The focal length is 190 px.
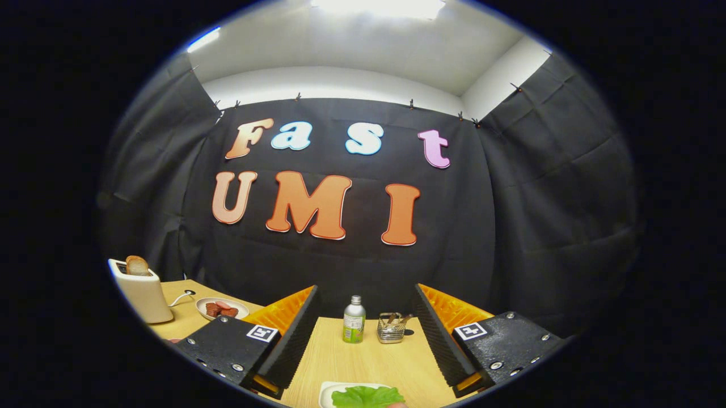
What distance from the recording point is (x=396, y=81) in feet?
4.735

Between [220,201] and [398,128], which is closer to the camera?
[220,201]

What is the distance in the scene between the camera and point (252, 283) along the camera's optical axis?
2.335ft

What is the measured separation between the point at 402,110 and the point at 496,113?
70.3 cm

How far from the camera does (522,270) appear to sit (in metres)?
0.632

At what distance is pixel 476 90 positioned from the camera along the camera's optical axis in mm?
1387

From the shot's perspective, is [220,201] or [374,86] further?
[374,86]

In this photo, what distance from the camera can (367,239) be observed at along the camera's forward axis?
0.832 m

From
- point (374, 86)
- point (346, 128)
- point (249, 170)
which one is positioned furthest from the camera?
point (374, 86)

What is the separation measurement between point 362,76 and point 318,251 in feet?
5.969

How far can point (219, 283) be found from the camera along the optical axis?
2.263 ft

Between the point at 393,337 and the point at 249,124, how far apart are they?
5.001 feet

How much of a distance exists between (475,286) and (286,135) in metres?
1.452

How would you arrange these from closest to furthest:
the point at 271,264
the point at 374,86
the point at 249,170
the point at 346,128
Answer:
the point at 271,264 → the point at 249,170 → the point at 346,128 → the point at 374,86

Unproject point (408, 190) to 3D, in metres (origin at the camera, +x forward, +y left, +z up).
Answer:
(0.924, -0.201, 0.122)

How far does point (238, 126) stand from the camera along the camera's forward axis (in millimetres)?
939

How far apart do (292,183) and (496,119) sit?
54.91 inches

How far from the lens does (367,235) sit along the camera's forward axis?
32.97 inches

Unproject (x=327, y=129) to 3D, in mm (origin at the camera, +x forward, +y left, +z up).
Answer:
(982, 244, 556)

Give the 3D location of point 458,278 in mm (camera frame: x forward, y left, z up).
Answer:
(827, -460, -396)

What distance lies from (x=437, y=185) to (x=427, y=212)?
190 millimetres

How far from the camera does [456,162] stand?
3.349 ft

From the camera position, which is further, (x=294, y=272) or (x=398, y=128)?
(x=398, y=128)
